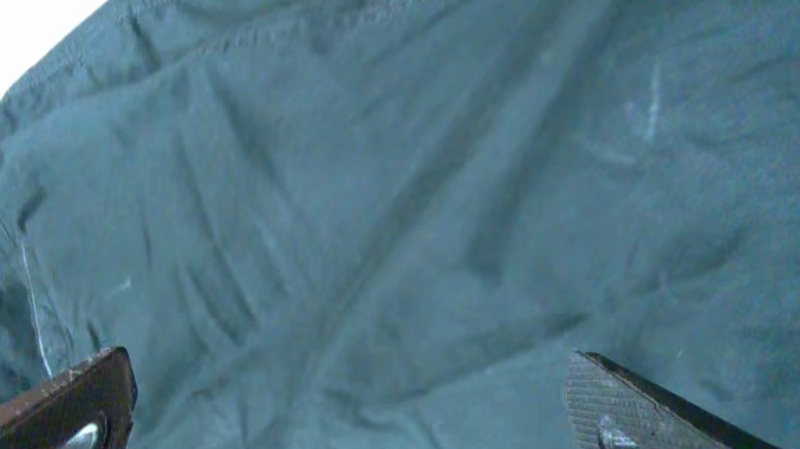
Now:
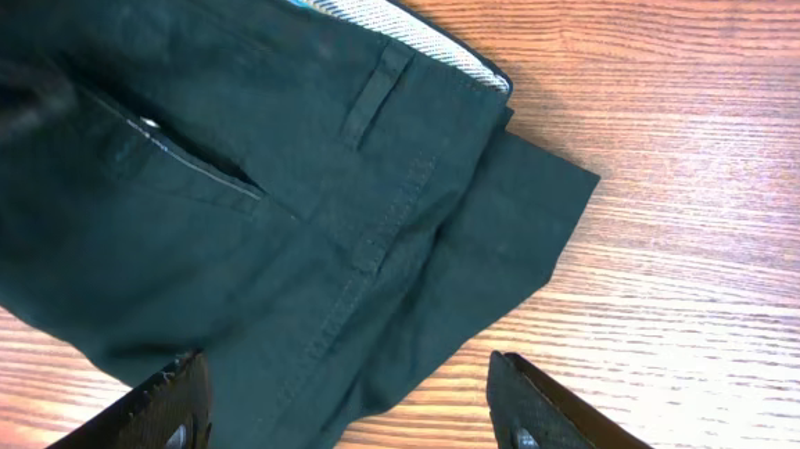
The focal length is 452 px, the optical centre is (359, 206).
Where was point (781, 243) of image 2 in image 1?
out of view
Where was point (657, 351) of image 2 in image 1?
out of view
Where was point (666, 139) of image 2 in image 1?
out of view
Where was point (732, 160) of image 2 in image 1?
out of view
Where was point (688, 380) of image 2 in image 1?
out of view
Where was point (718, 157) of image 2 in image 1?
out of view
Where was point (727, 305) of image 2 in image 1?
out of view
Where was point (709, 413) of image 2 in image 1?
out of view
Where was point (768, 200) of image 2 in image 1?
out of view
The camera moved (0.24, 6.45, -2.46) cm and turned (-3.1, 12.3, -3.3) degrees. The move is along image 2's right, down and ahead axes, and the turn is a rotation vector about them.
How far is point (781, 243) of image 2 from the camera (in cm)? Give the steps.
In image 1: out of view, so can't triangulate
Depth by eye: about 21.8 cm
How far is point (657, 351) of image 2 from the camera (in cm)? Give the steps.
In image 1: out of view, so can't triangulate
Depth by eye: about 23.7 cm
